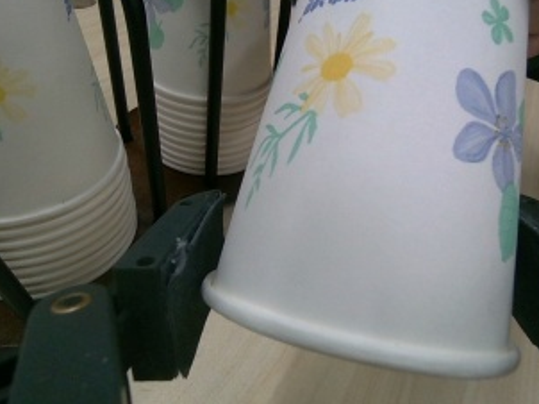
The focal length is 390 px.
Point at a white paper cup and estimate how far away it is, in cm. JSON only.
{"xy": [364, 274], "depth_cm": 5.4}
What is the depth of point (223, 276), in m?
0.07
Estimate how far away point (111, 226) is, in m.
0.16
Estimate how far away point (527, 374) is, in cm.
18.4
